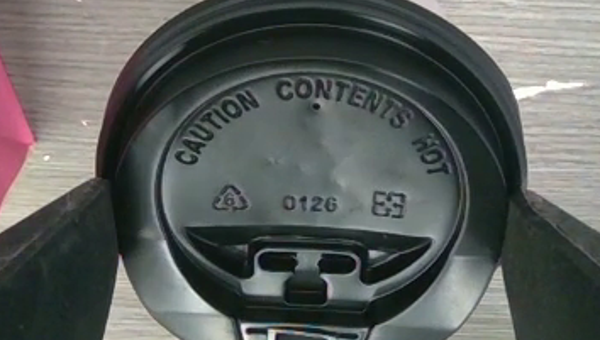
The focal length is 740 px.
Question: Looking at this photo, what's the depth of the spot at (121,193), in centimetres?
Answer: About 14.1cm.

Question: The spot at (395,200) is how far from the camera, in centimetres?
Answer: About 13.8cm.

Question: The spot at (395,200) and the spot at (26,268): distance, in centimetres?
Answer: About 6.6cm.

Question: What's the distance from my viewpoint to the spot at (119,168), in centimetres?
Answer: About 13.8cm.

